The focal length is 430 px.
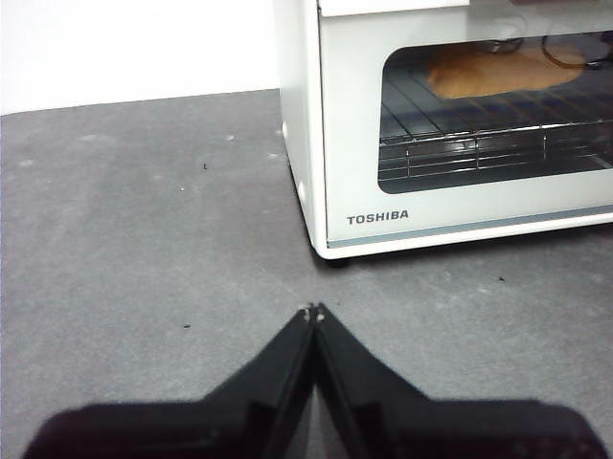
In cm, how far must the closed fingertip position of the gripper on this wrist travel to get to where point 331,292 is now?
18.4

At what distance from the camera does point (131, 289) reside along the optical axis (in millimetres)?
317

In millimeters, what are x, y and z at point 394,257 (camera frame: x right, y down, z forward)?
(62, 22, 336)

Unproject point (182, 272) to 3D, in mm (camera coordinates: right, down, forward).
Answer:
(-100, 32, 332)

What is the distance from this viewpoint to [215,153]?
50.8 centimetres

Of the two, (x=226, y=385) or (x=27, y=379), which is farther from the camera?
(x=27, y=379)

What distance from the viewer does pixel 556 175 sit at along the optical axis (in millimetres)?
292

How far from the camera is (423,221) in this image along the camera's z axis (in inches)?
11.67

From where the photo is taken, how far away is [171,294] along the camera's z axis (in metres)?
0.312

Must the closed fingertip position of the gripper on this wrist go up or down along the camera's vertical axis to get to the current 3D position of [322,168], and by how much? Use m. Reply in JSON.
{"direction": "up", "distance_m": 0.067}

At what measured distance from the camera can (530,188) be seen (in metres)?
0.294

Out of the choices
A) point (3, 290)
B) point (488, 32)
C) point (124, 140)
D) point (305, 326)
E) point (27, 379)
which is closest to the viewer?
point (305, 326)

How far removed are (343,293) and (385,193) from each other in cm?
7.7

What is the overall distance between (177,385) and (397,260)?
0.579 feet

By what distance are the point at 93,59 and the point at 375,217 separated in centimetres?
56.5

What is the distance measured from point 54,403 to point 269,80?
57.7 cm

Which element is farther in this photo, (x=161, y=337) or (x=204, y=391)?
(x=161, y=337)

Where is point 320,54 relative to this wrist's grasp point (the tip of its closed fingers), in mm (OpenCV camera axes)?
(2, -122, 105)

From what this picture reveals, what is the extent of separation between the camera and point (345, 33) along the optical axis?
0.733ft

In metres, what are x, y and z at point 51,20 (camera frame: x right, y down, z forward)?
(-0.367, -0.294, 0.608)

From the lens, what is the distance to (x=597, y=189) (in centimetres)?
30.3

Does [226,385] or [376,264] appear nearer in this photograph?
[226,385]

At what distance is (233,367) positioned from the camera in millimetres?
258

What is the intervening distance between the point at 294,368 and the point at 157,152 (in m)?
0.481

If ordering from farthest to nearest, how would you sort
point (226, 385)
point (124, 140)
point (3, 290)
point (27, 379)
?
point (124, 140), point (3, 290), point (27, 379), point (226, 385)

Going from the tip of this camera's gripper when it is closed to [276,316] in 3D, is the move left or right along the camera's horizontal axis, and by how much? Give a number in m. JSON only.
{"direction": "left", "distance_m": 0.026}

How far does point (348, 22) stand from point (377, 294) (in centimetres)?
17.3
